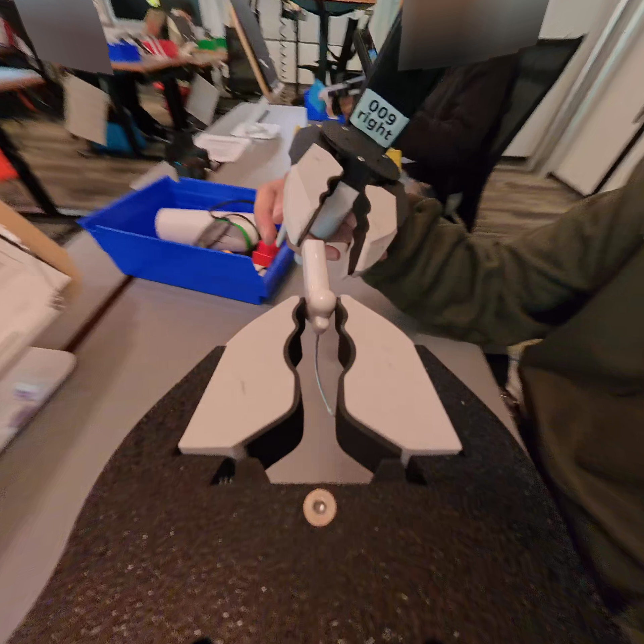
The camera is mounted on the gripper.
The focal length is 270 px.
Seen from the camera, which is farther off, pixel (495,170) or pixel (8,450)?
pixel (495,170)

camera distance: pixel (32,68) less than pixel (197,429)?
no

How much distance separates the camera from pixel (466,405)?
about 7.3 centimeters

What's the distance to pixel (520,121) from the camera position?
about 86.4 centimeters

